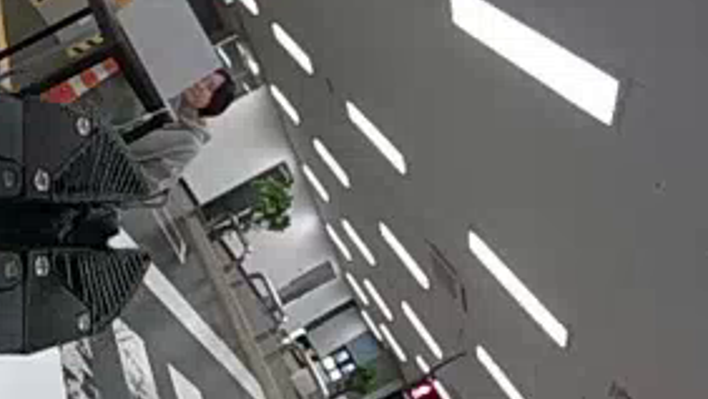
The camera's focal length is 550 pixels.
Q: depth of the point at (460,294)
A: Depth: 6.06 meters.
Q: the point at (227,232) further than 17 meters from cam
A: No.
Q: Which of the point at (694,174) and the point at (556,267) is the camera farther from?
A: It's the point at (556,267).
Q: Which is nearer in depth, the point at (111,392) or the point at (445,212)?
A: The point at (111,392) is nearer the lens.
Q: Depth to the point at (76,385), please.
A: The depth is 2.27 meters.
Q: What's the spatial distance between the point at (445,212) and the point at (556,267)?
A: approx 1.49 meters
Q: Work out how far the point at (694,174) is from the point at (227,232).
A: roughly 6.85 meters
